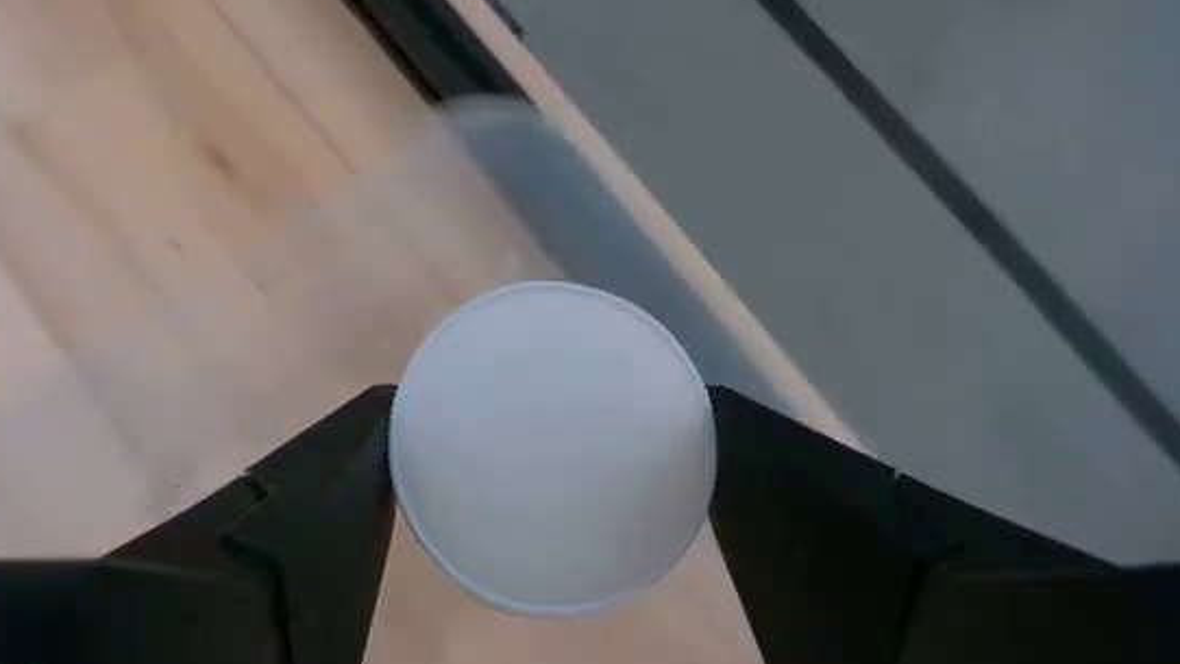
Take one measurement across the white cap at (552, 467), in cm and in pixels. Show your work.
Actual span ≈ 4.5 cm
Opposite edges: (552, 284), (552, 615)
Span in pixels = 615 - 284 = 331 px
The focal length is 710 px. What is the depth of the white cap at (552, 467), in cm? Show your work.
Depth = focal length * actual span / span in pixels = 710 * 4.5 / 331 = 9.7 cm
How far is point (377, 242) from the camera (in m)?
0.218
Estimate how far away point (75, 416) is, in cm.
19.2
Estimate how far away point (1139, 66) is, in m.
1.124
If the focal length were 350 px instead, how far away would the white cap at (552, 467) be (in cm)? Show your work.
Depth = focal length * actual span / span in pixels = 350 * 4.5 / 331 = 4.8 cm
